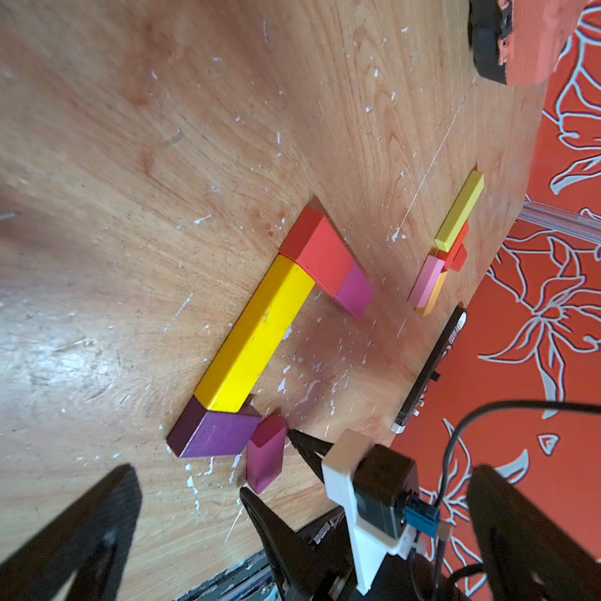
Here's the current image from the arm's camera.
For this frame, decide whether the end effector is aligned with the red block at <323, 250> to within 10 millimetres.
no
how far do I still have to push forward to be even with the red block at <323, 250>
0.129 metres
